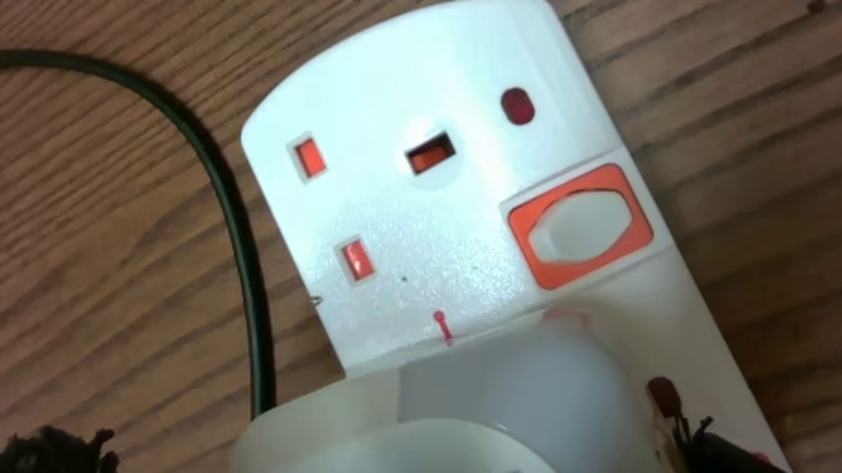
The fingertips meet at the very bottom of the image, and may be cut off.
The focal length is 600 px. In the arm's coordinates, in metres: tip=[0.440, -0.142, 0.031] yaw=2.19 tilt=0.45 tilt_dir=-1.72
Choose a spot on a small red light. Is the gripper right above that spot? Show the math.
Small red light: at (514, 100)
Going straight down, the gripper lands at: (387, 465)
Error right in the picture ≈ 0.016 m
Error up in the picture ≈ 0.059 m
Picture right, in the arm's axes = (cos(yaw), sin(yaw)) = (cos(2.19), sin(2.19)) = (-0.580, 0.814)
Picture up, in the arm's axes = (-sin(yaw), cos(yaw)) = (-0.814, -0.580)
Move = error right · picture right + error up · picture up = 0.016 · (-0.580, 0.814) + 0.059 · (-0.814, -0.580) = (-0.057, -0.021) m
Goal = tip + move = (0.440, -0.142) + (-0.057, -0.021) = (0.383, -0.163) m
Length of the move = √((-0.057)² + (-0.021)²) = 0.061 m
Lined up (within 0.02 m)? 0.061 ≥ 0.02, so no
